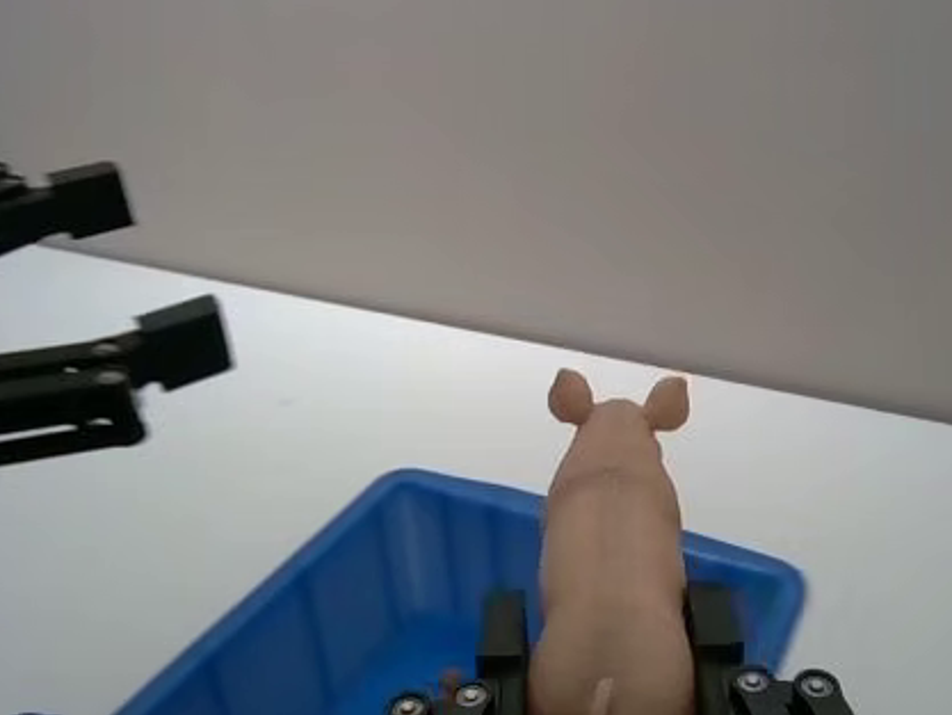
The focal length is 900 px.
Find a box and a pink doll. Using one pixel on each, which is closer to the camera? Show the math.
Box: pixel (377, 524), depth: about 36.5 cm
Pink doll: pixel (617, 579), depth: about 15.5 cm
Compare the depths: 15.5 < 36.5
Closer to the camera: pink doll
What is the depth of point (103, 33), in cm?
68.3
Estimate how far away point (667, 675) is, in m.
0.146
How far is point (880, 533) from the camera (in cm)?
44.8
